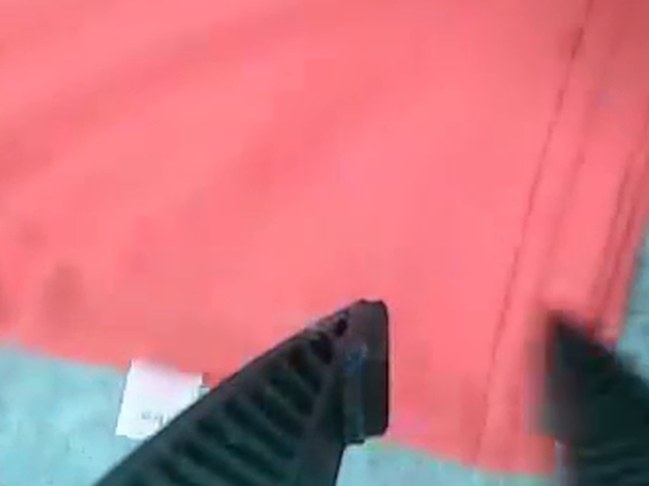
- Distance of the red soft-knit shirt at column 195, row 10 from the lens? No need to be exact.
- ~18 cm
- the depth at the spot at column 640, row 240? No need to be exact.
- ~19 cm
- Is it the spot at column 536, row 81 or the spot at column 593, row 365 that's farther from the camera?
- the spot at column 536, row 81
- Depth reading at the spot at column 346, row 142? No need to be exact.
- ~19 cm
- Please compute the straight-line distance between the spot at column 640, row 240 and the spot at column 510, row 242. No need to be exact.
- ~3 cm
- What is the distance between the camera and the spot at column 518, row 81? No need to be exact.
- ~18 cm
